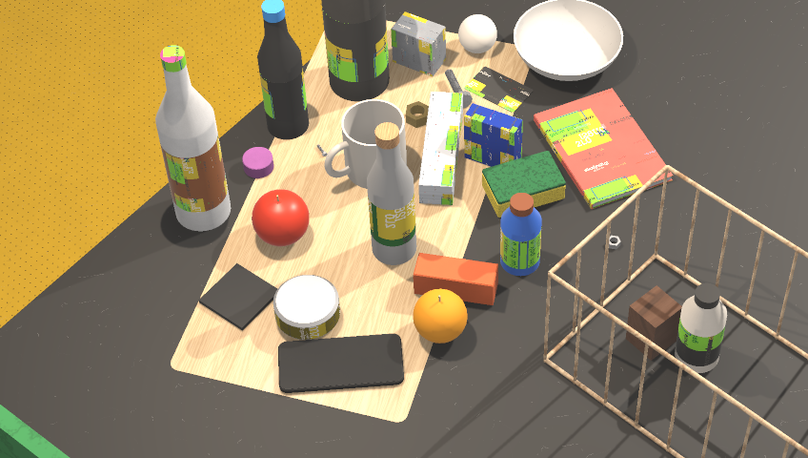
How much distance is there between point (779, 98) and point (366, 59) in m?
0.594

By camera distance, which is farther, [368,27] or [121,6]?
[121,6]

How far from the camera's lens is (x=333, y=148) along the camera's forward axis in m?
2.277

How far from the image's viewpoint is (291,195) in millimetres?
2241

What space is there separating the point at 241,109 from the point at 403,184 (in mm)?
1314

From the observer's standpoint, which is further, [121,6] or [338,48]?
[121,6]

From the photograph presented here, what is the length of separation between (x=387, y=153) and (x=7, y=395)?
0.571 m

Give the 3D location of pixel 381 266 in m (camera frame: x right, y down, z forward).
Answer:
(-0.030, 0.050, 2.244)

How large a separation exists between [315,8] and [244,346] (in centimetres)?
153.2

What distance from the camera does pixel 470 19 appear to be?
2.456m

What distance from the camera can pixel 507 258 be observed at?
2.209 m

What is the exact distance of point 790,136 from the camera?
236.5 cm

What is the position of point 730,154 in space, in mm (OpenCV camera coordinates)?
(454, -104, 2348)

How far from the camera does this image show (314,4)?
3.579 m

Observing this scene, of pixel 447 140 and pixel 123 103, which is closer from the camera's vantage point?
pixel 447 140

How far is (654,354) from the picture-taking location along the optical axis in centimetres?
212.9

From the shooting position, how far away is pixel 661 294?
2113 mm
